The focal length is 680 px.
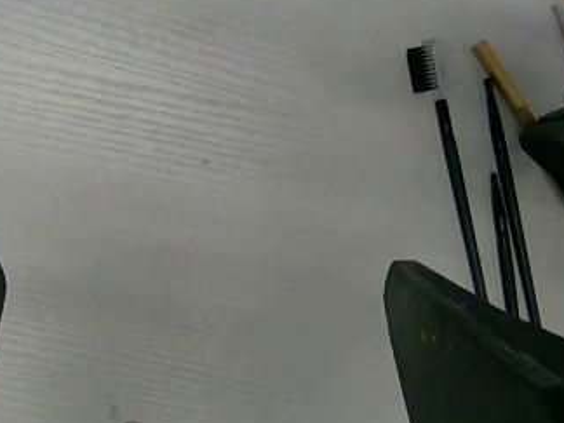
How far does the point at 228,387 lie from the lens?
1.077 feet

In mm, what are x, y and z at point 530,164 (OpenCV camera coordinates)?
(125, -24, 357)

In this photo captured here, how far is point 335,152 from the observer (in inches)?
13.10

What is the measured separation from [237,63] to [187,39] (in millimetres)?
26

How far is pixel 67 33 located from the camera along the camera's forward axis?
29.9 cm

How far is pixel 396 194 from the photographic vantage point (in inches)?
13.44

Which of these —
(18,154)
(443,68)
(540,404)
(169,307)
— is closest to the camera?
(540,404)

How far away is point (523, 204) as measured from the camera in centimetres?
35.8

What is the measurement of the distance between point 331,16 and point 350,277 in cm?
12.7

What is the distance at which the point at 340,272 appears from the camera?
338mm

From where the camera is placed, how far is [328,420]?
341mm

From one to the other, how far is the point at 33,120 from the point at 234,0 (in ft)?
0.355

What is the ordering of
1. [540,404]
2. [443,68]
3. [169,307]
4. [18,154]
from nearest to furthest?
1. [540,404]
2. [18,154]
3. [169,307]
4. [443,68]

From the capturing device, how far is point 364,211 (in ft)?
1.109

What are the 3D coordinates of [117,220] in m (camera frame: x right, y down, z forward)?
(-0.076, 0.004, 0.310)

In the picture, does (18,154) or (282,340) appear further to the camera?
(282,340)

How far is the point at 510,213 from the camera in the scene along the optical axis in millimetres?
355

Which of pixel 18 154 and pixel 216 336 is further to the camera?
pixel 216 336

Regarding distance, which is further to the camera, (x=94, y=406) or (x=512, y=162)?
(x=512, y=162)

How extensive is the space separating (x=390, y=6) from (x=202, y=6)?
0.092 metres

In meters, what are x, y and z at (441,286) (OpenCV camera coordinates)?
(0.028, 0.013, 0.126)

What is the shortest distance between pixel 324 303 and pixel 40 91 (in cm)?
16.7

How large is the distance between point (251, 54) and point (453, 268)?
147 millimetres
